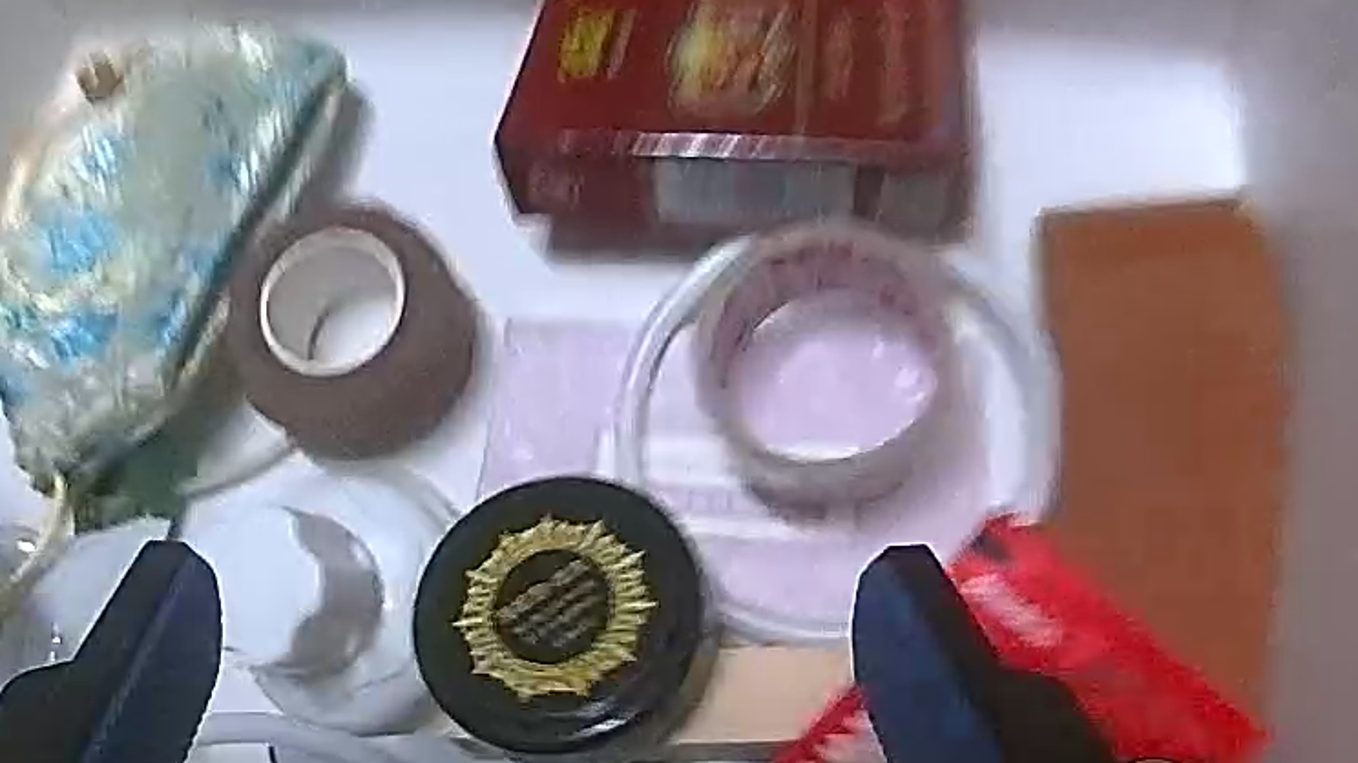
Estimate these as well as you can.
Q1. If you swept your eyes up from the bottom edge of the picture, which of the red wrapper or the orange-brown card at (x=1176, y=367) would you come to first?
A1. the red wrapper

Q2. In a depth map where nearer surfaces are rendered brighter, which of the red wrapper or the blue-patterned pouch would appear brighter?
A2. the red wrapper

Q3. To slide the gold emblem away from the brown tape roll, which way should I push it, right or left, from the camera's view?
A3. right

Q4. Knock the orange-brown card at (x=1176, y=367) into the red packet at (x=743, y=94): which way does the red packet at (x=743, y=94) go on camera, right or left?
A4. left

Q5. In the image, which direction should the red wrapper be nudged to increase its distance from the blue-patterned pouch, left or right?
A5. right

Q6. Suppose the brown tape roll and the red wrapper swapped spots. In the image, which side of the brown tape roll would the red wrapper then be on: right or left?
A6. left

